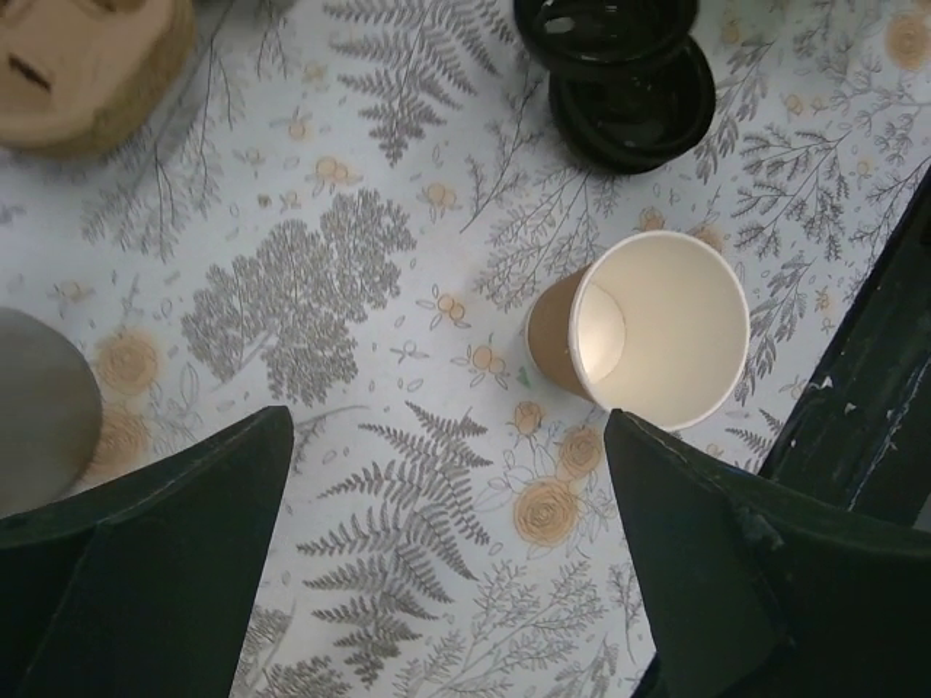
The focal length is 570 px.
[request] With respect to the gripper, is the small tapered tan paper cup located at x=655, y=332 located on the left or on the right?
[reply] right
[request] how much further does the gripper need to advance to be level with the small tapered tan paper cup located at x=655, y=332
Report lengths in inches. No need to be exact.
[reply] about 5 in
